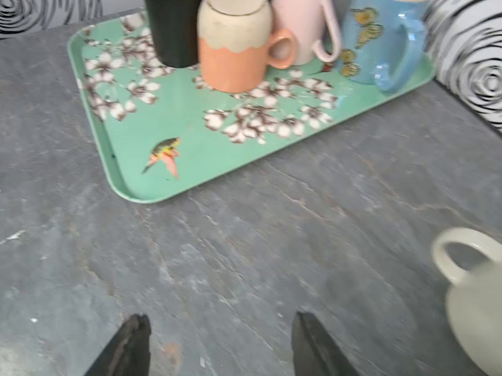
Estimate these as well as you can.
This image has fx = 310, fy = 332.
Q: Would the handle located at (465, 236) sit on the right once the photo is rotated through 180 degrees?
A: No.
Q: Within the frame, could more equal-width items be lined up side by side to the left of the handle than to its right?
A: Yes.
